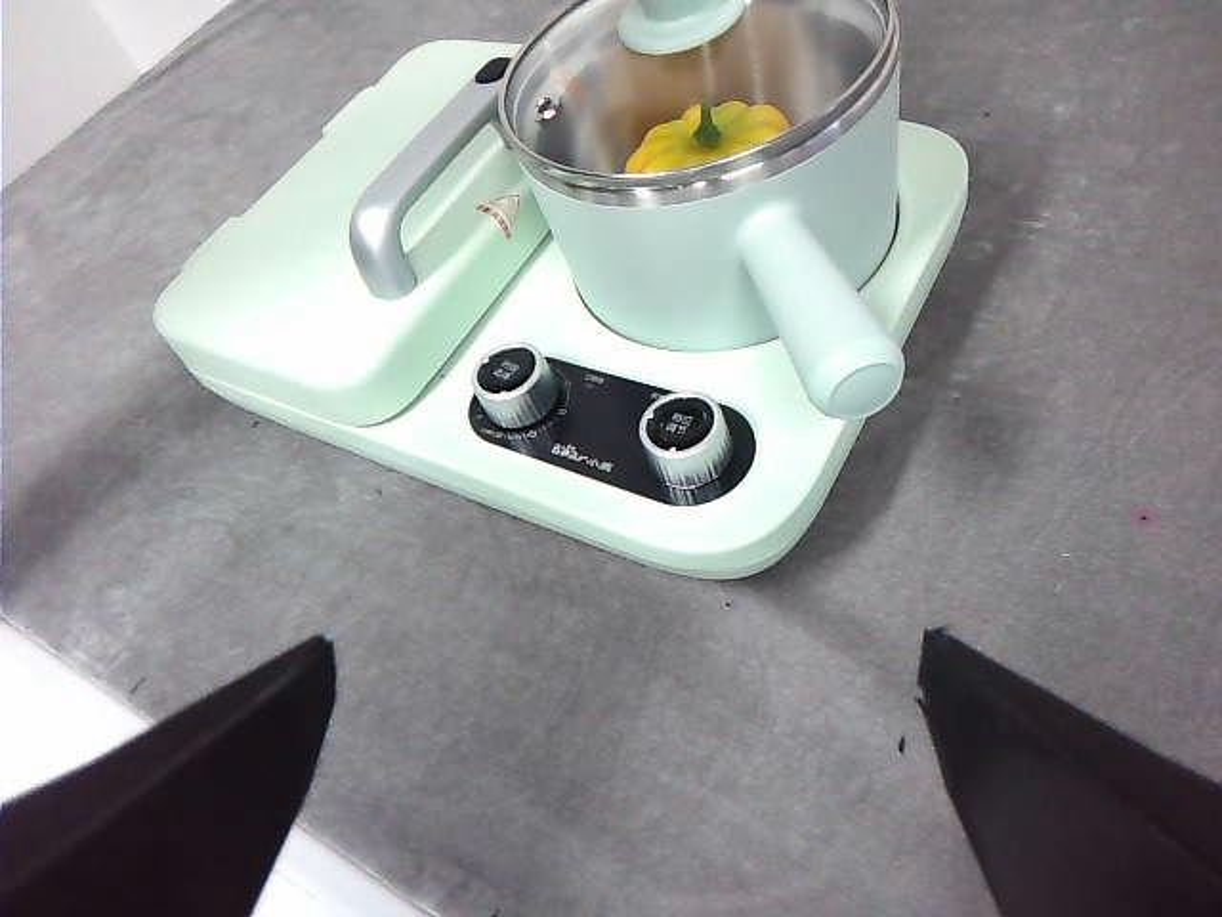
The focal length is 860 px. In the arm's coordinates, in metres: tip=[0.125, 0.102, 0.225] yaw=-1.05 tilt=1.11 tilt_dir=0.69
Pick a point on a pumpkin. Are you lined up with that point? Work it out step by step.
Pumpkin: at (709, 138)
Going straight down, the gripper lands: below the picture
Offset right in the picture ~ 0.009 m
Offset up in the picture ~ 0.282 m
Picture right, in the arm's axes = (cos(yaw), sin(yaw)) = (cos(-1.05), sin(-1.05)) = (0.498, -0.867)
Picture up, in the arm's axes = (-sin(yaw), cos(yaw)) = (0.867, 0.498)
Move = offset right * picture right + offset up * picture up = 0.009 * (0.498, -0.867) + 0.282 * (0.867, 0.498) = (0.249, 0.133) m
New position = tip + move = (0.125, 0.102) + (0.249, 0.133) = (0.374, 0.235) m
Length of the move = sqrt(0.249**2 + 0.133**2) = 0.282 m
Lined up (within 0.02 m)? 0.282 >= 0.02, so no
